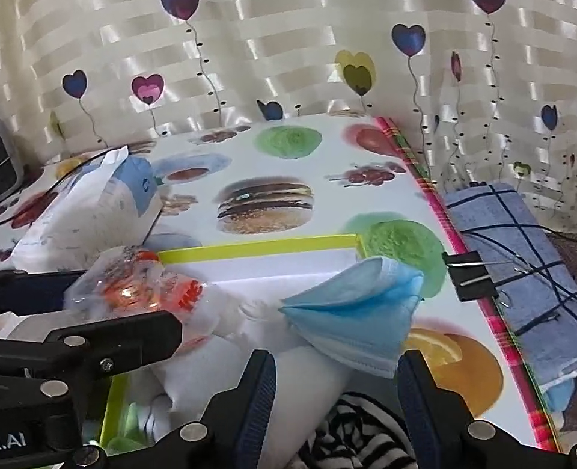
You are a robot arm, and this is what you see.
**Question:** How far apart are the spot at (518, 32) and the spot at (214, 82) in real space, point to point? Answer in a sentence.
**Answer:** The vector from the spot at (518, 32) to the spot at (214, 82) has a length of 48.8 centimeters.

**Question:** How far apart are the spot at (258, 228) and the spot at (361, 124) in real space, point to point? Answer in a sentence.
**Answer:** The vector from the spot at (258, 228) to the spot at (361, 124) has a length of 25.0 centimeters.

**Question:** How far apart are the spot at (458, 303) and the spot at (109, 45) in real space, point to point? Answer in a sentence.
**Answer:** The vector from the spot at (458, 303) to the spot at (109, 45) has a length of 56.8 centimeters.

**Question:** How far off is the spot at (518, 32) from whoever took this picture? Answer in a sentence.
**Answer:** From the lens, the spot at (518, 32) is about 43.8 centimeters away.

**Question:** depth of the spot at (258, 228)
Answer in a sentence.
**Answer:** The spot at (258, 228) has a depth from the camera of 32.7 centimeters.

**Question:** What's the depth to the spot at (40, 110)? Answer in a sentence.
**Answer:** Relative to the camera, the spot at (40, 110) sits at a depth of 52.4 centimeters.

